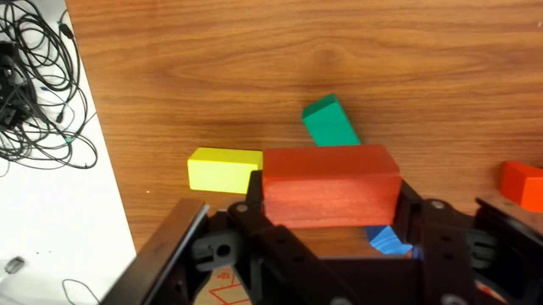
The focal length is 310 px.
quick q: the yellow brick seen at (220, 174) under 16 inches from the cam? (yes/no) Yes.
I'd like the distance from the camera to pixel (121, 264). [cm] 145.4 centimeters.
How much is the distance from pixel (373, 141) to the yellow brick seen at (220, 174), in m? 0.131 meters.
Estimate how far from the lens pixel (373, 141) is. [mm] 261 millimeters.
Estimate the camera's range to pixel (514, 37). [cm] 21.8 centimeters.
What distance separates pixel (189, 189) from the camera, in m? 0.307 meters.
